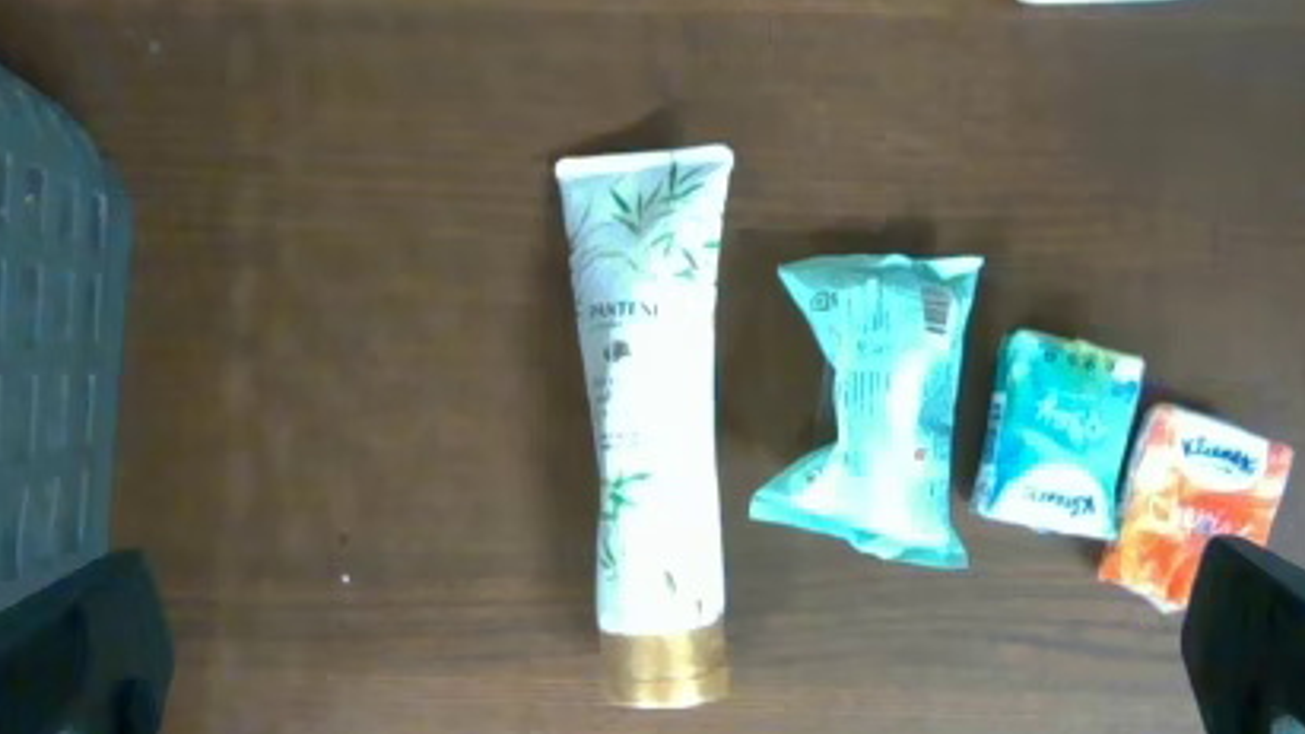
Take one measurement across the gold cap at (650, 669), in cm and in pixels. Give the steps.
Real span ≈ 4.5 cm
Endpoints: (605, 673), (725, 663)
Apparent span = √((725 - 605)² + (673 - 663)²) = 120 px
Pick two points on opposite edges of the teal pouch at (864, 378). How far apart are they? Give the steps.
Real span ≈ 11.2 cm
Endpoints: (858, 548), (870, 256)
Apparent span = √((870 - 858)² + (548 - 256)²) = 292 px
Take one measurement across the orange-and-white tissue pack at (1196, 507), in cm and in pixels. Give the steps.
Real span ≈ 7.7 cm
Endpoints: (1162, 609), (1224, 425)
Apparent span = √((1224 - 1162)² + (609 - 425)²) = 194 px
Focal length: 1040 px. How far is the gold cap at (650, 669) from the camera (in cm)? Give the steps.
Distance = focal length · real span / apparent span = 1040 · 4.5 / 120 = 39.0 cm
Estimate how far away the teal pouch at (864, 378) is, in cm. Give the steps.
Distance = focal length · real span / apparent span = 1040 · 11.2 / 292 = 39.9 cm
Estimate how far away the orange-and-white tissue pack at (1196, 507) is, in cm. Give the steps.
Distance = focal length · real span / apparent span = 1040 · 7.7 / 194 = 41.3 cm
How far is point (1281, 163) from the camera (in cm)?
45.1
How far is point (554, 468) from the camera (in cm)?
42.9
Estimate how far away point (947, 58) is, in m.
0.454
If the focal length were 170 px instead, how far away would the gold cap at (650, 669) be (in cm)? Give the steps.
Distance = focal length · real span / apparent span = 170 · 4.5 / 120 = 6.4 cm
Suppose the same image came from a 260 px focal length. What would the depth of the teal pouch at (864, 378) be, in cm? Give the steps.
Distance = focal length · real span / apparent span = 260 · 11.2 / 292 = 10.0 cm
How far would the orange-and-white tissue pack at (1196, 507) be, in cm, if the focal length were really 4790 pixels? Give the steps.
Distance = focal length · real span / apparent span = 4790 · 7.7 / 194 = 190.1 cm
